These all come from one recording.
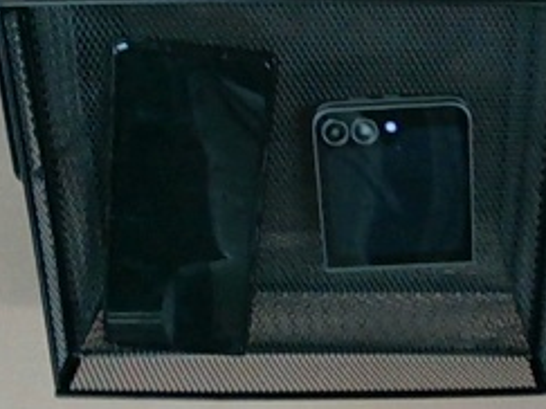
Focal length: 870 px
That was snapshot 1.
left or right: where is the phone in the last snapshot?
Right.

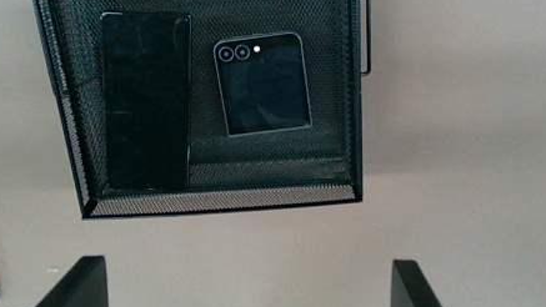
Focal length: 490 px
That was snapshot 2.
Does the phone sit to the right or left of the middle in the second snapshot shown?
Left.

